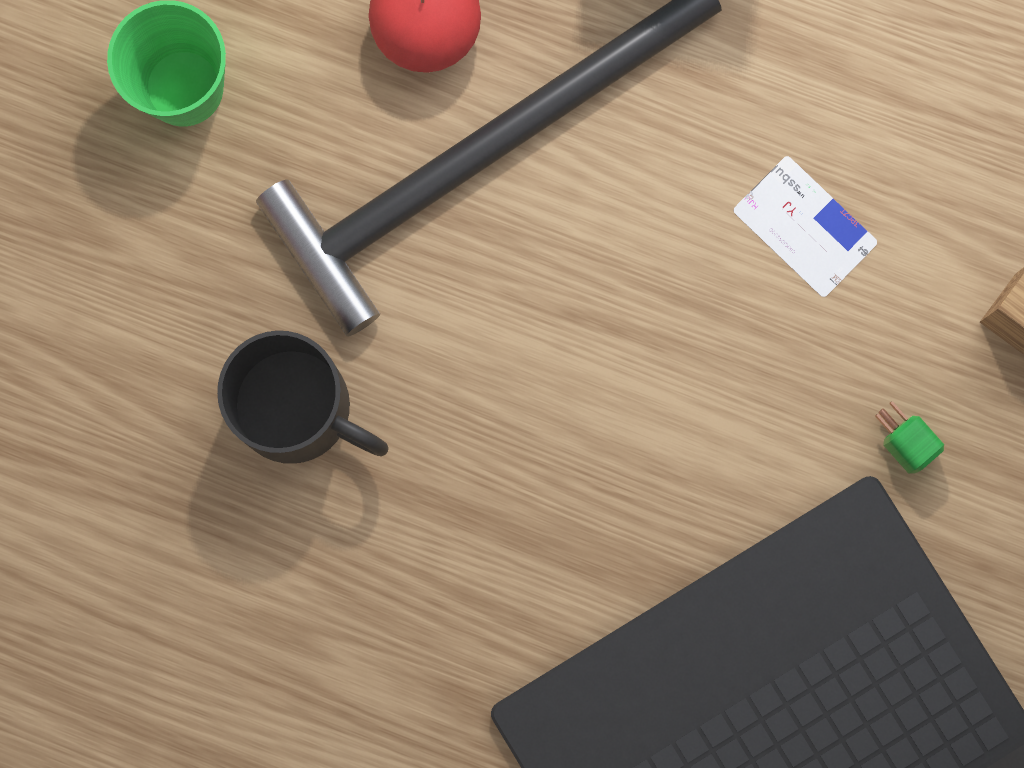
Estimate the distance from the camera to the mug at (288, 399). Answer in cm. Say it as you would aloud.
One hundred fifty-one centimetres.
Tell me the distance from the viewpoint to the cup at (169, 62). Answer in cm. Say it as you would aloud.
One hundred fifty-four centimetres.
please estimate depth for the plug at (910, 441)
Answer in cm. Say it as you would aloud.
One hundred forty-eight centimetres.
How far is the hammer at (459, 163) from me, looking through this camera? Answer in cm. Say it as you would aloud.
One hundred fifty-one centimetres.
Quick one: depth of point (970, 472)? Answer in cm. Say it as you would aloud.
One hundred fifty-one centimetres.
